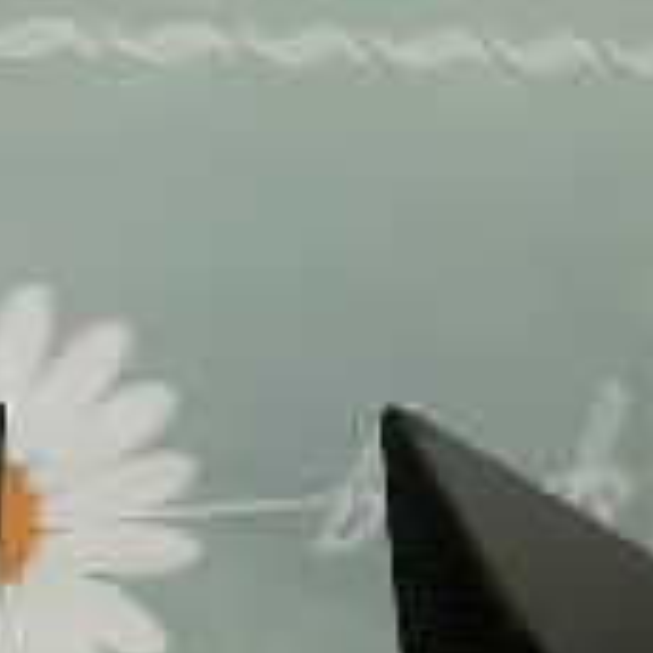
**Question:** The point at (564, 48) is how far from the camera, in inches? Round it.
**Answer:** 14 inches, roughly.

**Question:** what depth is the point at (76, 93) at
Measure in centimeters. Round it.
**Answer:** Its depth is about 31 centimeters.

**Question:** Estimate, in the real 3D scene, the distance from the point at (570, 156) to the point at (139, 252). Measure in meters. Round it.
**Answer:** Roughly 0.12 meters.

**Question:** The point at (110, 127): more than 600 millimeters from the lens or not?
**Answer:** no

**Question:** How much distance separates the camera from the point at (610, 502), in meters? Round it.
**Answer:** Depth: 0.39 meters.

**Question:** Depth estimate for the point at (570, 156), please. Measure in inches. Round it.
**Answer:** Looks like 15 inches.

